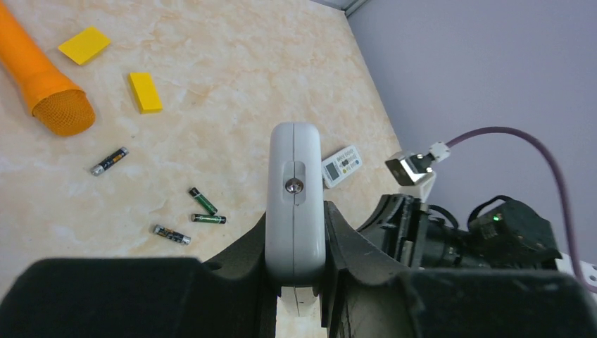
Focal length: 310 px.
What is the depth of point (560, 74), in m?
0.626
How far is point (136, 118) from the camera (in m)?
0.368
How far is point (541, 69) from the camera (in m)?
0.645
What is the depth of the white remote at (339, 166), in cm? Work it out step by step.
Actual size ≈ 4.8 cm
Opposite edges: (333, 155), (346, 177)
Size in the image = √((346 - 333)² + (177 - 155)²) = 26 px
Distance from the camera = focal length · actual size / size in the image = 310 · 4.8 / 26 = 57.2 cm
